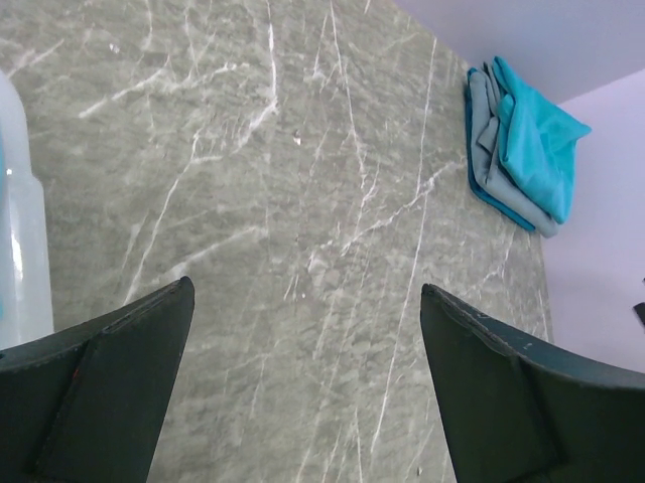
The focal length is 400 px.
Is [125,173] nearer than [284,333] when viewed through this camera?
Yes

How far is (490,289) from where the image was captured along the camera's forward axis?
60.8 cm

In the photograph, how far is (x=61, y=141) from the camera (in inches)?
10.47

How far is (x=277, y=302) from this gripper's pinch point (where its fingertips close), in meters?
0.21

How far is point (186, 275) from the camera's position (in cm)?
30.6

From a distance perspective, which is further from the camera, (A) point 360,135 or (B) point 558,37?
(B) point 558,37

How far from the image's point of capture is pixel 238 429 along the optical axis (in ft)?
1.01

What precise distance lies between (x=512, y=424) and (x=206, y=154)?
312 millimetres

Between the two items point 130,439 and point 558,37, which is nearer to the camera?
point 130,439

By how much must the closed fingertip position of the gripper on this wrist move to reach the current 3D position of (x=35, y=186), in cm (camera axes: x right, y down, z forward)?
(-11.4, -4.2, 1.4)

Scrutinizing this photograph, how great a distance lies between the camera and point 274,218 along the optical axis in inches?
14.54

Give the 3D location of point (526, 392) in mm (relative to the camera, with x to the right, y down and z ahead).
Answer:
(38, 28, 72)

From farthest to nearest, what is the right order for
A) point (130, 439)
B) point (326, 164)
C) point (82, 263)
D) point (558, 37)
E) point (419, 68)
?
point (558, 37)
point (419, 68)
point (326, 164)
point (82, 263)
point (130, 439)

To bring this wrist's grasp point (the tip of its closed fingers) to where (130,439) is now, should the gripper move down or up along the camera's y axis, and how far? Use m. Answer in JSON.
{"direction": "down", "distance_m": 0.034}

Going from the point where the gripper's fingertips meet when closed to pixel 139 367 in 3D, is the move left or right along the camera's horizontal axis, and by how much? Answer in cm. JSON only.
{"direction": "left", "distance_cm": 4.4}

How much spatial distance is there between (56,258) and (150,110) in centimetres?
13.4

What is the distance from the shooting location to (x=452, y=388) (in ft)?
0.37

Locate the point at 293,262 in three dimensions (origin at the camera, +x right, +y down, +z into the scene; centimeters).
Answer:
(-2.6, 1.7, 37.4)

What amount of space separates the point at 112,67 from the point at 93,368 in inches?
11.33

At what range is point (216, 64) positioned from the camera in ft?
1.18

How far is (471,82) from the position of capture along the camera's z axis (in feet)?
2.17

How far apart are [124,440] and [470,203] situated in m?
0.60

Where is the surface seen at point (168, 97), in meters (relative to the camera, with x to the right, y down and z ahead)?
(-0.125, -0.121, 0.322)

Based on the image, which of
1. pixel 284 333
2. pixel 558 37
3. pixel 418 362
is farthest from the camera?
pixel 558 37

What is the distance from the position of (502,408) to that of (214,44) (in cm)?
38.0

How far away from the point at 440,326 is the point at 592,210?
2.576ft

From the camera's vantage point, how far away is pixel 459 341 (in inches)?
4.21
